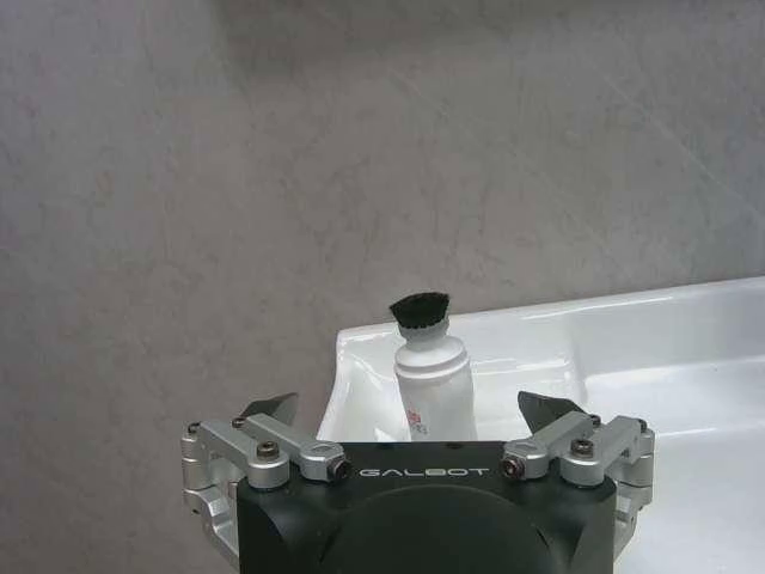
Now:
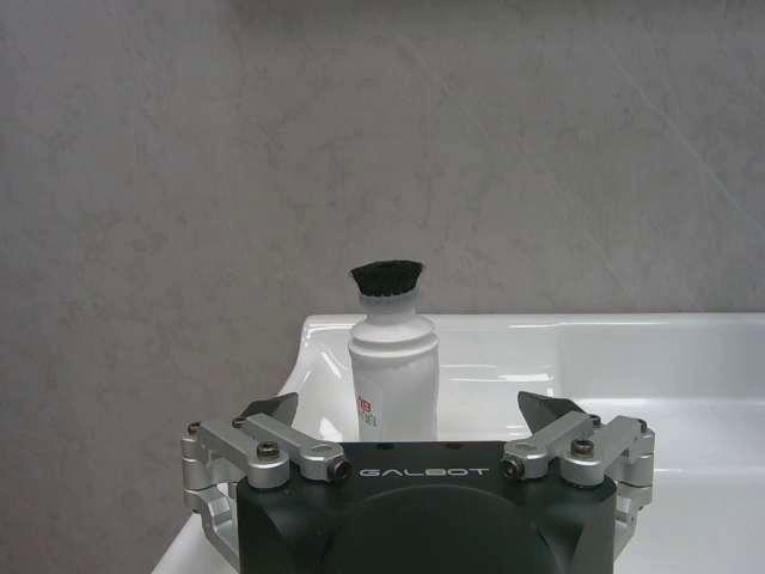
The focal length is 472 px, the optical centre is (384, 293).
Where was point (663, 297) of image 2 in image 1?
[661, 273]
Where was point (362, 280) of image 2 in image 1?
[400, 315]
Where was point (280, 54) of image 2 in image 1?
[284, 97]
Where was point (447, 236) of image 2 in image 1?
[457, 243]
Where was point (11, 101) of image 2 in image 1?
[46, 170]
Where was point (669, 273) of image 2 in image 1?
[664, 251]
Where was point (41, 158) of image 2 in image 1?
[79, 218]
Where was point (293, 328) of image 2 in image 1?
[327, 343]
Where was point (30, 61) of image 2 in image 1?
[59, 133]
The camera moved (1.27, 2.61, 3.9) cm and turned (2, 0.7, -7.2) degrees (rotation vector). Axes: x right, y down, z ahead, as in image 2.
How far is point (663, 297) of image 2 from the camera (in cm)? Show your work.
Same point in image 1: (661, 273)
Lens distortion: small
Corrected for the turn = (661, 273) rotated by (-2, -0.7, 7.2) degrees = (653, 324)
Disparity in y = 324 - 297 = 27 px
Pixels from centre = 324 - 293 = 31 px
Depth = (focal length * move down - pixels from centre * move ahead) / disparity = (472 * 2.61 - 31 * 3.9) / 27 = (1231.92 - 120.9) / 27 = 1111.02 / 27 = 41.1 cm
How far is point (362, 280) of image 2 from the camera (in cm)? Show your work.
Same point in image 1: (400, 315)
Lens distortion: small
Corrected for the turn = (400, 315) rotated by (-2, -0.7, 7.2) degrees = (390, 333)
Disparity in y = 333 - 280 = 53 px
Pixels from centre = 333 - 293 = 40 px
Depth = (focal length * move down - pixels from centre * move ahead) / disparity = (472 * 2.61 - 40 * 3.9) / 53 = (1231.92 - 156) / 53 = 1075.92 / 53 = 20.3 cm
